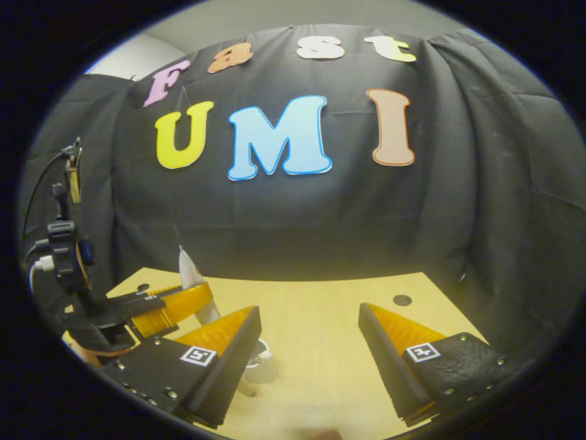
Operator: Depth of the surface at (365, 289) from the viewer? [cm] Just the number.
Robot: 48.8
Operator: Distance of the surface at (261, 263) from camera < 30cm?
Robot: No.
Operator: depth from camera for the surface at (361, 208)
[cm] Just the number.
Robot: 56.0
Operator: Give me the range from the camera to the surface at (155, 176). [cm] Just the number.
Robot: 69.2
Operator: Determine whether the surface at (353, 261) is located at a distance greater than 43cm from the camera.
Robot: Yes.
